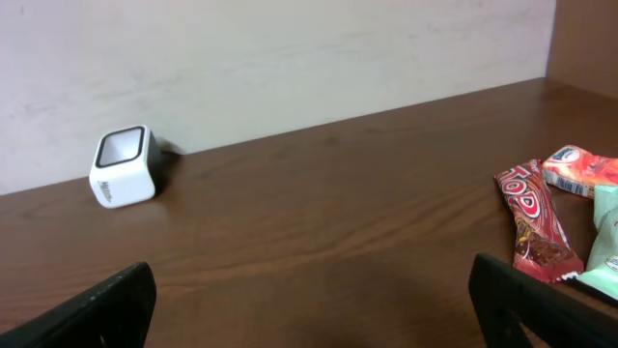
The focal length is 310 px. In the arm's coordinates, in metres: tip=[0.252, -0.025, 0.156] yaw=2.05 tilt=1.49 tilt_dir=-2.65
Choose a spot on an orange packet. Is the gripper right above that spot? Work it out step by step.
Orange packet: at (579, 169)
Spot straight below the gripper: below the image
Error right in the image: about 0.268 m
Error up in the image: about 0.226 m
Image right, in the arm's axes = (cos(yaw), sin(yaw)) = (cos(2.05), sin(2.05)) = (-0.461, 0.887)
Image up, in the arm's axes = (-sin(yaw), cos(yaw)) = (-0.887, -0.461)
Move = error right * image right + error up * image up = 0.268 * (-0.461, 0.887) + 0.226 * (-0.887, -0.461) = (-0.324, 0.134) m
Target = tip + move = (0.252, -0.025) + (-0.324, 0.134) = (-0.072, 0.109) m
Distance to move = sqrt((-0.324)^2 + 0.134^2) = 0.351 m
Lined up (within 0.02 m)? 0.351 >= 0.02, so no
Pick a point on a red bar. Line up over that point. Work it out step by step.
Red bar: at (534, 222)
Spot straight below the gripper: below the image
Error right in the image: about 0.183 m
Error up in the image: about 0.160 m
Image right, in the arm's axes = (cos(yaw), sin(yaw)) = (cos(2.05), sin(2.05)) = (-0.461, 0.887)
Image up, in the arm's axes = (-sin(yaw), cos(yaw)) = (-0.887, -0.461)
Move = error right * image right + error up * image up = 0.183 * (-0.461, 0.887) + 0.160 * (-0.887, -0.461) = (-0.226, 0.089) m
Target = tip + move = (0.252, -0.025) + (-0.226, 0.089) = (0.026, 0.064) m
Distance to move = sqrt((-0.226)^2 + 0.089^2) = 0.243 m
Lined up before the move (within 0.02 m)? 0.243 >= 0.02, so no
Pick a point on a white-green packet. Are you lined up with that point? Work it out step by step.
White-green packet: at (608, 242)
Spot straight below the gripper: below the image
Error right in the image: about 0.212 m
Error up in the image: about 0.119 m
Image right, in the arm's axes = (cos(yaw), sin(yaw)) = (cos(2.05), sin(2.05)) = (-0.461, 0.887)
Image up, in the arm's axes = (-sin(yaw), cos(yaw)) = (-0.887, -0.461)
Move = error right * image right + error up * image up = 0.212 * (-0.461, 0.887) + 0.119 * (-0.887, -0.461) = (-0.203, 0.133) m
Target = tip + move = (0.252, -0.025) + (-0.203, 0.133) = (0.049, 0.108) m
Distance to move = sqrt((-0.203)^2 + 0.133^2) = 0.243 m
Lined up (within 0.02 m)? 0.243 >= 0.02, so no
